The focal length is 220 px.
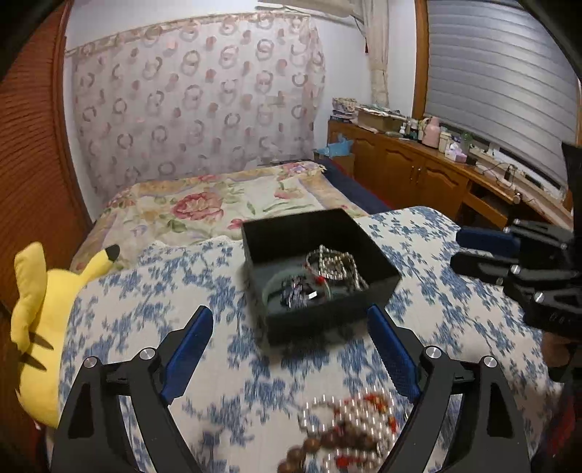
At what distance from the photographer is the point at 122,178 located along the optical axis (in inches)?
59.41

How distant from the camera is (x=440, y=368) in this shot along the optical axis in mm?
58

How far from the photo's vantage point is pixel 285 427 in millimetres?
134

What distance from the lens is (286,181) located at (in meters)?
1.201

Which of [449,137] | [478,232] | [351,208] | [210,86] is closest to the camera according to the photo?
[478,232]

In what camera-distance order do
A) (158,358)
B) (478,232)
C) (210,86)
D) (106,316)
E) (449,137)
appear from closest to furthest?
(158,358) → (478,232) → (106,316) → (449,137) → (210,86)

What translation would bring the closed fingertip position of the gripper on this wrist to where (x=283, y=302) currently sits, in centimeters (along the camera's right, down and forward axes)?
(-0.7, 2.2, 9.7)

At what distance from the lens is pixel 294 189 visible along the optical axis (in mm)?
1123

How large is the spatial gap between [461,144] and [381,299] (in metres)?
1.673

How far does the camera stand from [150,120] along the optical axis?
1.364m

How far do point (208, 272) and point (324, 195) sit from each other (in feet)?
2.908

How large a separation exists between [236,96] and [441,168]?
5.515 feet

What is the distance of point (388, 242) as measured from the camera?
0.322m

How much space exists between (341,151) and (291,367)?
190.9 centimetres

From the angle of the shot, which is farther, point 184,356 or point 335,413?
point 335,413

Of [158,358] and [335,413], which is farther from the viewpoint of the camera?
[335,413]

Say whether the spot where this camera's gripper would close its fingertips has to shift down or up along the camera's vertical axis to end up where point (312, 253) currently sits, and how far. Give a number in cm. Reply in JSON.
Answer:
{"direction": "up", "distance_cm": 2.8}

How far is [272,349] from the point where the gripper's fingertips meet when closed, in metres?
0.086

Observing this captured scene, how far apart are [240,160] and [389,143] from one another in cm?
130.9

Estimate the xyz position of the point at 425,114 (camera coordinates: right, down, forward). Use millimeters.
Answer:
(1176, -1164, 1441)

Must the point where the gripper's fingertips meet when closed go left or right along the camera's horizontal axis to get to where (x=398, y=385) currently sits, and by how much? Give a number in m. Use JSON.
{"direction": "right", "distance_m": 0.043}

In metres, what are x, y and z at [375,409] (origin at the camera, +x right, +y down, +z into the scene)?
(0.068, 0.129, 0.134)

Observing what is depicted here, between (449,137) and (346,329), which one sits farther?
(449,137)

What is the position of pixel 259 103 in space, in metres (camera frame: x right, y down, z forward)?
(-0.279, -1.274, 1.674)

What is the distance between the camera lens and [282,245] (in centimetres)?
27.6

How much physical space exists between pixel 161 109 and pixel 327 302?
1.998 metres
